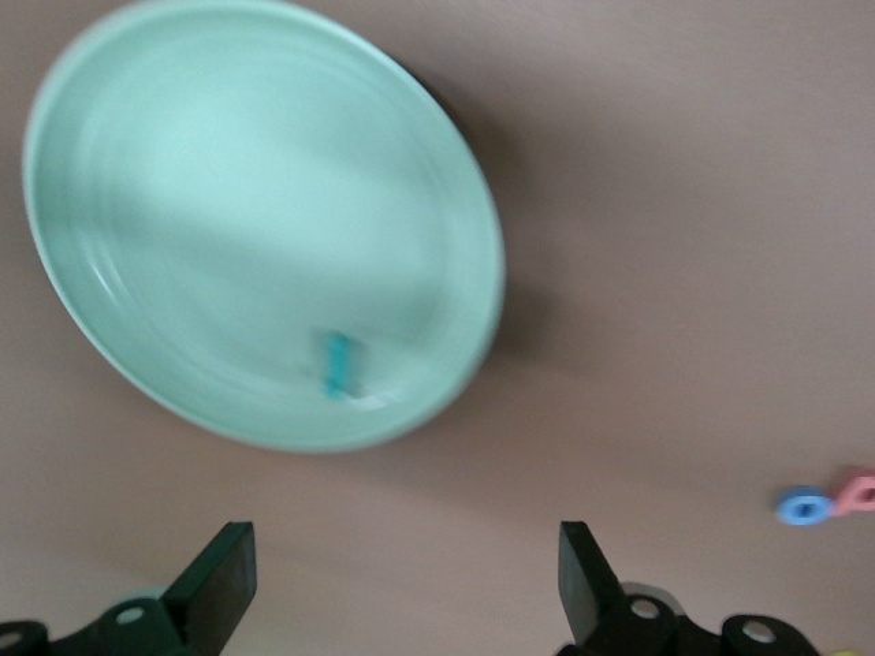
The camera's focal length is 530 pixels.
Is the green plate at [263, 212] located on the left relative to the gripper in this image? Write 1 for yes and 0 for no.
1
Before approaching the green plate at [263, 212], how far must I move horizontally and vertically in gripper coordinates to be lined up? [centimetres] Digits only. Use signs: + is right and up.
-6.9, 10.9
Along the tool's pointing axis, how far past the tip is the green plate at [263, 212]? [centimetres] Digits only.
8.0
